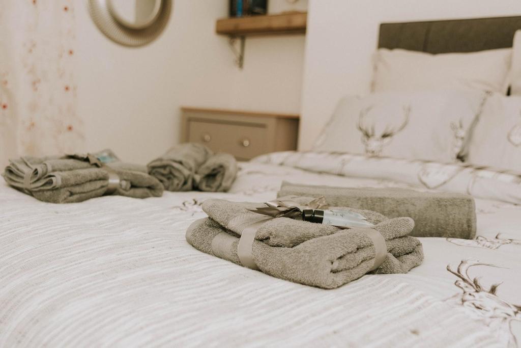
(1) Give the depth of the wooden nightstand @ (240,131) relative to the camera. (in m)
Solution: 3.260
